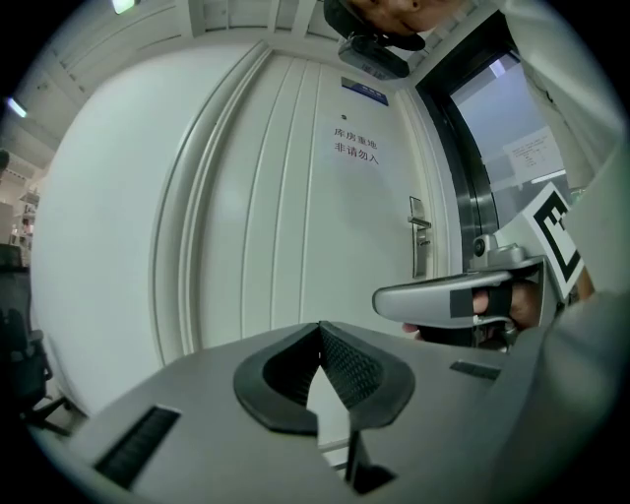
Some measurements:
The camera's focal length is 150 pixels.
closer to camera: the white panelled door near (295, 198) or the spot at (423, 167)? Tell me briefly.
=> Closer: the white panelled door near (295, 198)
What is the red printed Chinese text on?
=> The red printed text is on the white door.
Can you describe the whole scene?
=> The camera looks past grey and black gripper jaws at a closed white door with vertical grooves, a metal handle and a printed notice. A person leans in from the right, wearing a dark cap and holding a grey device near a black and white square marker. A dark-framed glass panel is on the right, and a dark chair is partly visible at the left edge.
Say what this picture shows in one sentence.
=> A fisheye view shows a gripper in front of a closed white door, with a person at the right holding another grey device.
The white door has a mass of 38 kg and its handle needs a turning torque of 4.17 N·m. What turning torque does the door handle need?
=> 4.17 N·m
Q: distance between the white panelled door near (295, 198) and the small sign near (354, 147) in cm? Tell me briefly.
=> Around 33.2cm.
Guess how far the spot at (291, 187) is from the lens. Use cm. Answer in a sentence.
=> Its depth is about 42.5cm.
